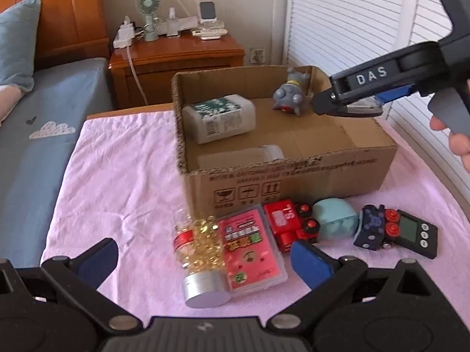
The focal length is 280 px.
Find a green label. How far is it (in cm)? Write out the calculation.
Location: (214, 106)
Edges: (196, 111), (234, 102)
Size in the image = √((234 − 196)² + (111 − 102)²) = 39 px
Real size ≈ 5.3 cm
Distance from the camera = focal length × real size ÷ size in the image = 280 × 5.3 ÷ 39 = 38.1 cm
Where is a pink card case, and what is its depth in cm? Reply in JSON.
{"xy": [250, 253], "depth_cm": 25.0}
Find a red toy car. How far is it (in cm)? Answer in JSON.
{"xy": [286, 223], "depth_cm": 26.2}
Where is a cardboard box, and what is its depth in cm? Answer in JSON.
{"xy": [282, 179], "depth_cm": 26.7}
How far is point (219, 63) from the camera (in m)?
0.93
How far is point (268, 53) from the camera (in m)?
1.33
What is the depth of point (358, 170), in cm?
27.7
